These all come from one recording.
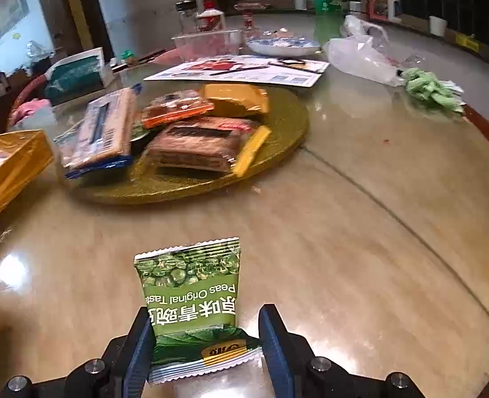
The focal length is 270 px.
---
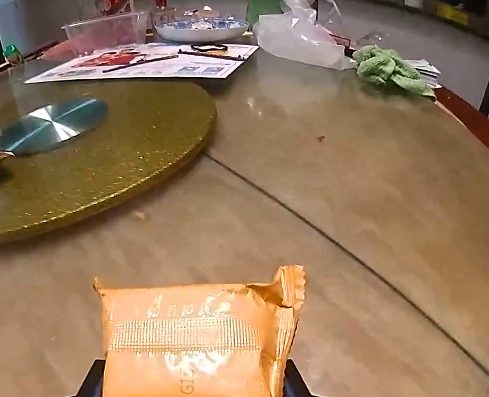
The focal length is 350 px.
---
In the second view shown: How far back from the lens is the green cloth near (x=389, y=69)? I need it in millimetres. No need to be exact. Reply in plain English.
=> The estimated depth of the green cloth near (x=389, y=69) from the camera is 431 mm.
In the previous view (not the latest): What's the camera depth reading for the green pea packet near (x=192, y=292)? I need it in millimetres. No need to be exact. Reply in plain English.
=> The green pea packet near (x=192, y=292) sits 104 mm from the camera.
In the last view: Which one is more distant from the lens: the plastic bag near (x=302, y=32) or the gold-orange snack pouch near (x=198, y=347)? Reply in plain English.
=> Between the plastic bag near (x=302, y=32) and the gold-orange snack pouch near (x=198, y=347), the object deeper in the scene is the plastic bag.
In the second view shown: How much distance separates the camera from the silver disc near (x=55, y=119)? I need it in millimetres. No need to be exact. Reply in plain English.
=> The silver disc near (x=55, y=119) has a depth from the camera of 312 mm.
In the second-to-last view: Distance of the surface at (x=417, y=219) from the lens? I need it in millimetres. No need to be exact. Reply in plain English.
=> The surface at (x=417, y=219) appears at a camera distance of 203 mm.
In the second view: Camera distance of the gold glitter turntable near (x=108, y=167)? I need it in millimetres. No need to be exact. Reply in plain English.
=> The photo places the gold glitter turntable near (x=108, y=167) at a depth of 247 mm.
